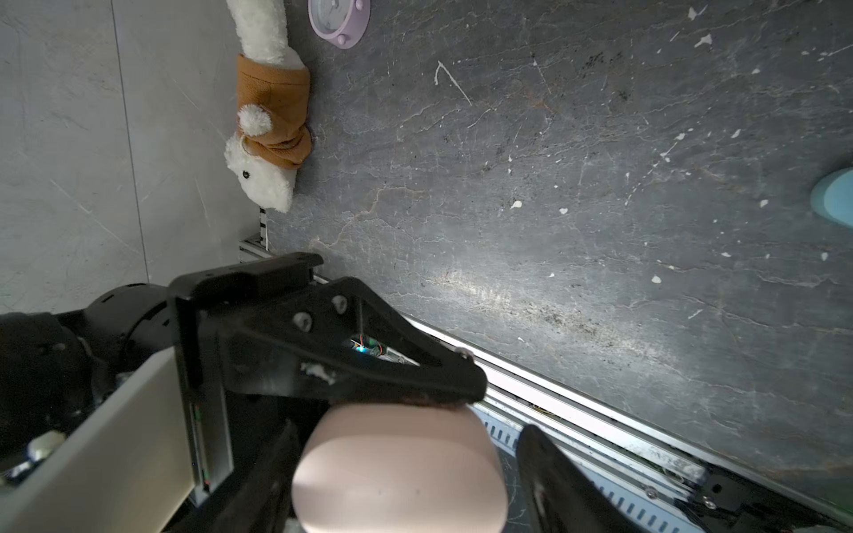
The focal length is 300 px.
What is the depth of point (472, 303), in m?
0.421
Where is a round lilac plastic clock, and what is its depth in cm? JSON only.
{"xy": [339, 17], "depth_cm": 41.1}
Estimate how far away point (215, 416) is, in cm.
9.9
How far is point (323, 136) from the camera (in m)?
0.496
